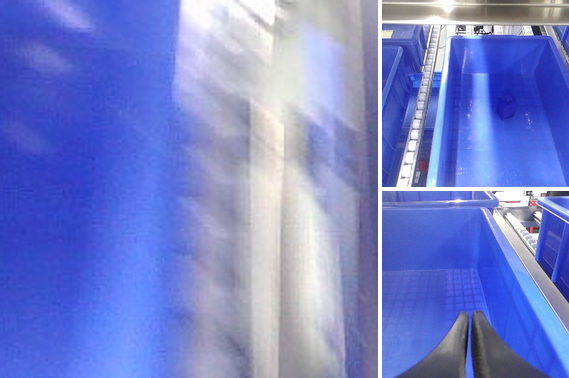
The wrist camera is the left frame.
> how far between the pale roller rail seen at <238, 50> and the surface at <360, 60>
7.2 centimetres.
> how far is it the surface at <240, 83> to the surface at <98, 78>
8.6 centimetres.
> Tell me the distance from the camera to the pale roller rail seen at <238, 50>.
53.4 centimetres.
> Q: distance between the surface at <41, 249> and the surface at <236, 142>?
11.9 centimetres.
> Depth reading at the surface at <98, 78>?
53.8 centimetres.
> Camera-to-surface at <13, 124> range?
51.6 centimetres.
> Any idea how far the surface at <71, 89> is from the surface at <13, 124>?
4.0 centimetres.
